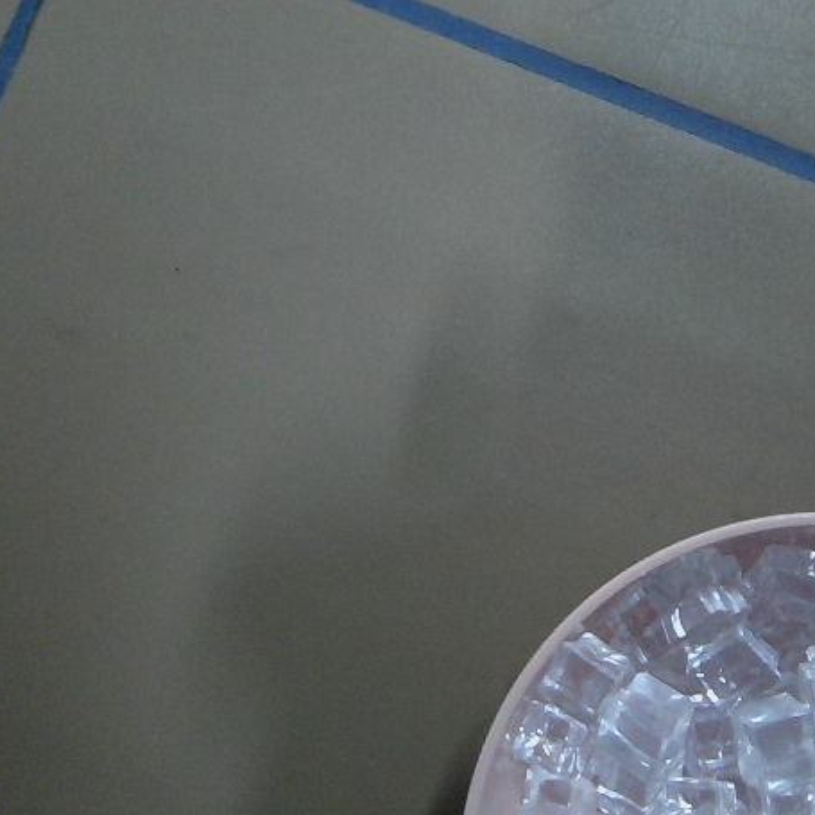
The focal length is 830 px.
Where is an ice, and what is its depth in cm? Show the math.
Pixel: (550, 737)
Edges: (540, 764), (558, 708)
Apparent size = sqrt((558 - 540)^2 + (764 - 708)^2) = 59 px
Real size: about 1.9 cm
Distance = focal length * real size / apparent size = 830 * 1.9 / 59 = 26.7 cm
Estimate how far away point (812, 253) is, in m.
0.327
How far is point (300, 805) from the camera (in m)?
0.322
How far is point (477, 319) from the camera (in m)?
0.328
